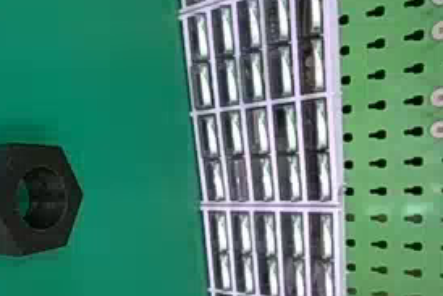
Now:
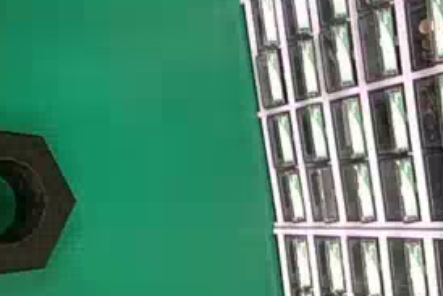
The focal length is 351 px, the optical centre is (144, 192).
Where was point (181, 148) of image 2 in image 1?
[138, 144]
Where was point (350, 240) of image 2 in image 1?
[255, 214]
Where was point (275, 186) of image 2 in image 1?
[202, 172]
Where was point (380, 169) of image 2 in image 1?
[278, 162]
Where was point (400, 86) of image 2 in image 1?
[292, 104]
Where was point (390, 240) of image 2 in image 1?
[282, 213]
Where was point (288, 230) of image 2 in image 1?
[211, 207]
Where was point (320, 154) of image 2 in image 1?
[237, 149]
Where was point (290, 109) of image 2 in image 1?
[215, 112]
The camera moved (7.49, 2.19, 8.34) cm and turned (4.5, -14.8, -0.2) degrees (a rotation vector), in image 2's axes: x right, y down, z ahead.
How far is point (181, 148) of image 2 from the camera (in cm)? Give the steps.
In image 1: (138, 144)
Lens distortion: small
With the camera's turn undone = (138, 144) rotated by (-4.5, 14.8, 0.2) degrees = (230, 171)
Shift in x = 230 - 181 = 49 px
Pixels from centre = 230 - 144 = 86 px
Depth = (focal length · move right - pixels from centre · move ahead) / shift = (351 · 7.49 - 86 · 8.34) / 49 = (2628.99 - 717.24) / 49 = 1911.75 / 49 = 39.0 cm
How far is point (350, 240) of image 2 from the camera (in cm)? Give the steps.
In image 1: (255, 214)
Lens distortion: small
With the camera's turn undone = (255, 214) rotated by (-4.5, 14.8, 0.2) degrees = (368, 247)
Shift in x = 368 - 350 = 18 px
Pixels from centre = 368 - 144 = 224 px
Depth = (focal length · move right - pixels from centre · move ahead) / shift = (351 · 7.49 - 224 · 8.34) / 18 = (2628.99 - 1868.16) / 18 = 760.83 / 18 = 42.3 cm
